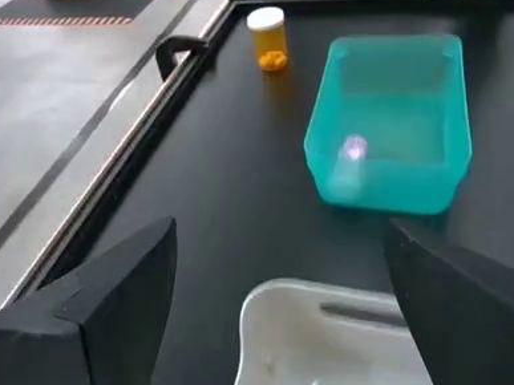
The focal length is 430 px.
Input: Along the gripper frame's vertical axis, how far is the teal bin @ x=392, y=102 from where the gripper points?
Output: 44 millimetres down
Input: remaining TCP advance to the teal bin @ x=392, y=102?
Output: Roughly 361 millimetres
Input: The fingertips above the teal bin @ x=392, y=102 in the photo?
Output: No
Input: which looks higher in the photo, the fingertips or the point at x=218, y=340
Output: The fingertips
